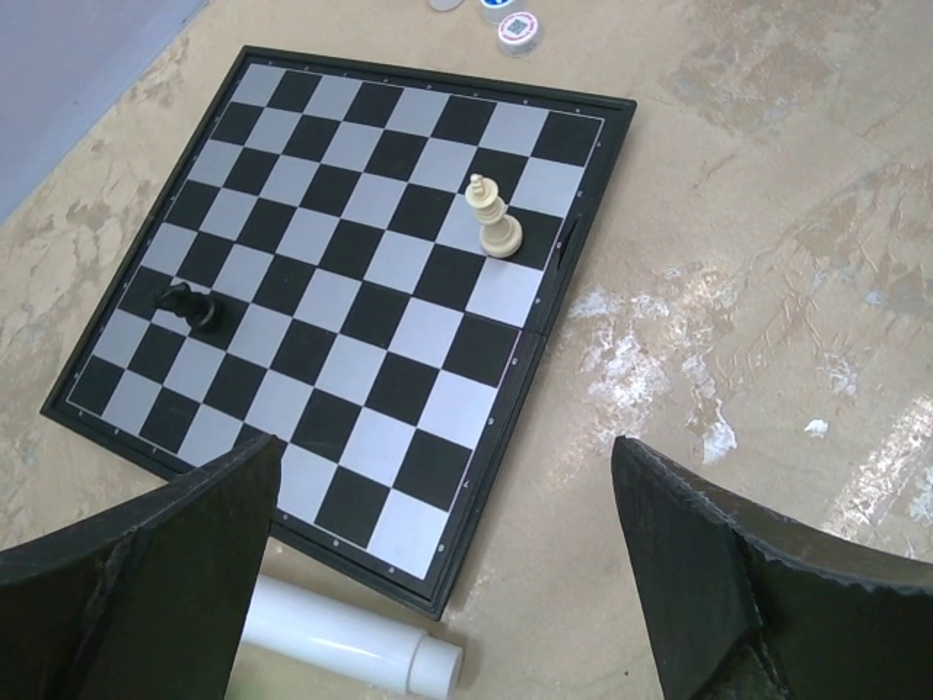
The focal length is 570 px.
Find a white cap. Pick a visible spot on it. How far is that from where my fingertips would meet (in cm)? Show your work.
Where the fingertips would meet: at (444, 448), depth ≈ 14.8 cm
White cap: at (519, 29), depth ≈ 39.4 cm
Ahead = object depth − fingertip depth = 39.4 − 14.8 = 24.6 cm
Right of the fingertips ≈ 3.9 cm
Down from the fingertips ≈ -25.1 cm
Total distance = √(ahead² + right² + down²) = √(24.6² + 3.9² + (-25.1)²) = 35.4 cm
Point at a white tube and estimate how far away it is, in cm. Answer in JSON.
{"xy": [325, 633], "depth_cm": 28.5}
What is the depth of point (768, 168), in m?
0.330
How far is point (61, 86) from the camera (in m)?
0.494
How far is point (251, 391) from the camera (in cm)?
34.8
